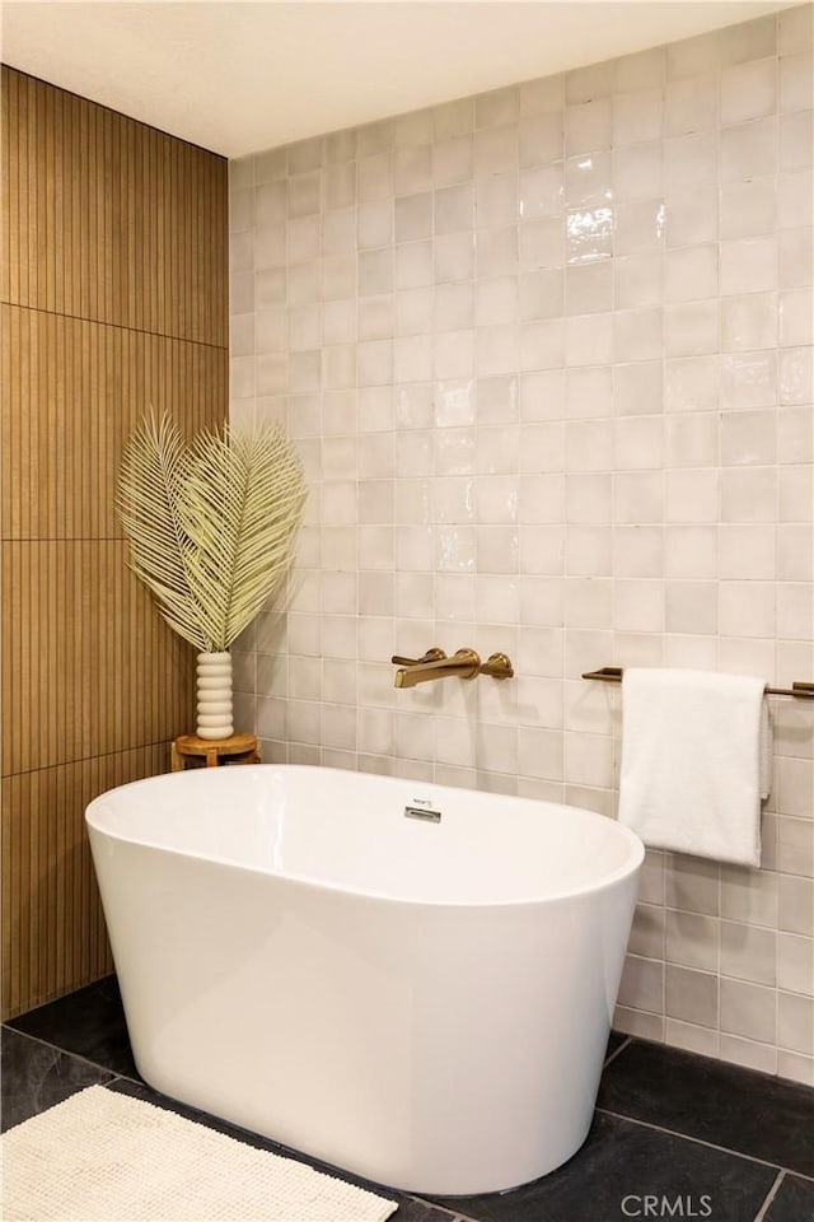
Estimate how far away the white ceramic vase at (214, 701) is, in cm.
327.0
